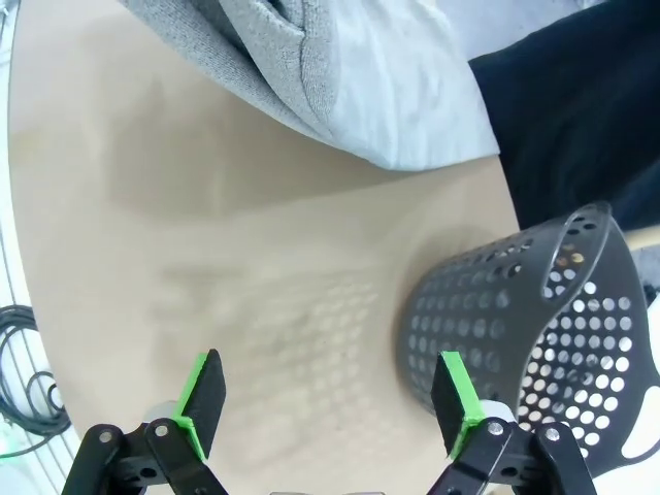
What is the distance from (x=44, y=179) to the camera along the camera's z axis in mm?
285

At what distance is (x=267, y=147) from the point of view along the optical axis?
1.206 feet

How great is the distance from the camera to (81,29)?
29.8 centimetres

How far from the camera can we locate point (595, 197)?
15.65 inches

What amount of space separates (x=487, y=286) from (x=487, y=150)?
0.281 metres

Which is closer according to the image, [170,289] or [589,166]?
[170,289]

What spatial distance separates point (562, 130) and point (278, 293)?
40.8 cm

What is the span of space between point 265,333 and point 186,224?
13.0cm

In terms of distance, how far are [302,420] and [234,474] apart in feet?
0.310

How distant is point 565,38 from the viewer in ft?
1.215

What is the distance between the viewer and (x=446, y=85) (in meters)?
0.454

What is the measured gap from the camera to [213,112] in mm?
350

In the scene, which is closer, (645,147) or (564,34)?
(645,147)

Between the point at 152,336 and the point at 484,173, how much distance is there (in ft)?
1.465

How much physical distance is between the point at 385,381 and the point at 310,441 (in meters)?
0.106

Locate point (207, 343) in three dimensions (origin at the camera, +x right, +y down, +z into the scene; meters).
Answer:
(-0.116, 0.081, 0.335)

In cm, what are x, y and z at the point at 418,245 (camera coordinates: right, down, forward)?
(10.1, -1.4, 42.3)

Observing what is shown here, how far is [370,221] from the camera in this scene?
0.403 meters

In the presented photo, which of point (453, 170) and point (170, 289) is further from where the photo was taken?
point (453, 170)

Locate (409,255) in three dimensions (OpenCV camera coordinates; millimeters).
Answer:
(90, -4, 417)

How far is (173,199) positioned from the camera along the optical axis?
13.08 inches
